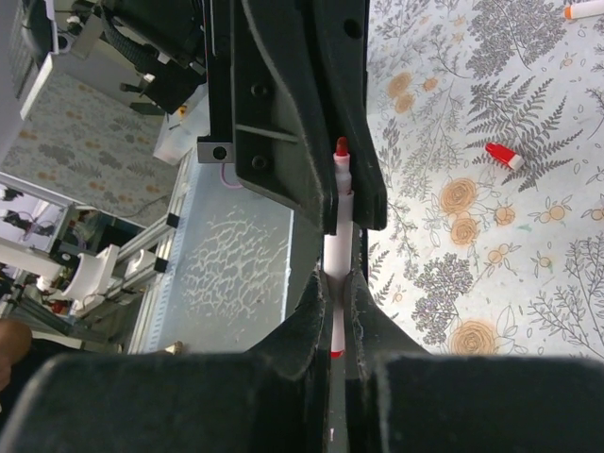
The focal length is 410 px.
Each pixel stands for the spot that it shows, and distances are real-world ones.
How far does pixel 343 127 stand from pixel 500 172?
0.967 feet

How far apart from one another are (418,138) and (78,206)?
2137 millimetres

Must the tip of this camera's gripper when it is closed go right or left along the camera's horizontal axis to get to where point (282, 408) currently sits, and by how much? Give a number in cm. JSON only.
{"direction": "left", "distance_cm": 1.6}

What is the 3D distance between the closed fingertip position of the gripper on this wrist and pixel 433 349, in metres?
0.24

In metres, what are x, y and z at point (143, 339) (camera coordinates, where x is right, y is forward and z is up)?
(-0.296, 0.798, -0.213)

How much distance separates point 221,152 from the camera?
19.1 cm

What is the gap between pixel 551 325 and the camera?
0.925 feet

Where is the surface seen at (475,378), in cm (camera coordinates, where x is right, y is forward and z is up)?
(1.4, 3.1, -1.2)

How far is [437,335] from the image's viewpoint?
34.8cm

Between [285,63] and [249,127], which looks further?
[249,127]

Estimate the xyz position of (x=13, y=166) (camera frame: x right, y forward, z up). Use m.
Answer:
(-1.339, 2.036, 0.279)

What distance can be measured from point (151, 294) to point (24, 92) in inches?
20.06

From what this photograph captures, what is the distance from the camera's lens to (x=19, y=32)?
79.6 centimetres

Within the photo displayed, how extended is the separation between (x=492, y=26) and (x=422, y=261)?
290 millimetres

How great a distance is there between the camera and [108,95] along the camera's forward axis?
8.170 ft

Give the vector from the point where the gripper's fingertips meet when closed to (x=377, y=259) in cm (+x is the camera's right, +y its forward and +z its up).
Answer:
(6.9, 28.8, -1.5)

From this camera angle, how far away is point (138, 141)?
250.4cm

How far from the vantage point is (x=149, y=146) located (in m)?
2.54

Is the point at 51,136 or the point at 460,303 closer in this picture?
the point at 460,303

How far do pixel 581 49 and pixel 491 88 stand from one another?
0.09 m

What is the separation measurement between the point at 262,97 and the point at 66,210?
2.28 m

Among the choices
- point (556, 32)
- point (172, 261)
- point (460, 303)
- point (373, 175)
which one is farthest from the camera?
point (172, 261)

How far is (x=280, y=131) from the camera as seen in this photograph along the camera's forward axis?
152mm

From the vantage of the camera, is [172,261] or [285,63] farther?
[172,261]

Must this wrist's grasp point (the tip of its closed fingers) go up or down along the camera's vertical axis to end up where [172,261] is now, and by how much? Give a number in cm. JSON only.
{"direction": "down", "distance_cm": 5.1}

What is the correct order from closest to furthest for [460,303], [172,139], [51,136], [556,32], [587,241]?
1. [587,241]
2. [460,303]
3. [556,32]
4. [172,139]
5. [51,136]

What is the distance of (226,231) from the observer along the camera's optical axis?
722 mm
